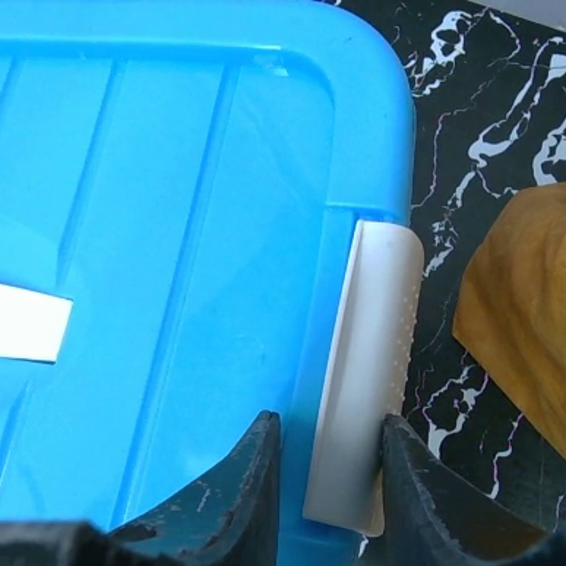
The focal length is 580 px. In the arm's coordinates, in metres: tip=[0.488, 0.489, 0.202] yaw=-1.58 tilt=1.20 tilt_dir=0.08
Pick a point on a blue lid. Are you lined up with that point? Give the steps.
Blue lid: pixel (168, 167)
Spot straight below the gripper: (335, 431)
Offset right in the image ≈ -0.054 m
Offset up in the image ≈ 0.086 m
Image right, in the arm's axes = (cos(yaw), sin(yaw)) = (cos(-1.58), sin(-1.58)) = (-0.009, -1.000)
Image up, in the arm's axes = (-sin(yaw), cos(yaw)) = (1.000, -0.009)
Move = offset right × image right + offset up × image up = -0.054 × (-0.009, -1.000) + 0.086 × (1.000, -0.009) = (0.086, 0.053) m
New position = tip + move = (0.488, 0.489) + (0.086, 0.053) = (0.574, 0.542) m
Length of the move = √(0.086² + 0.053²) = 0.101 m
Lined up (within 0.02 m)? 0.101 ≥ 0.02, so no
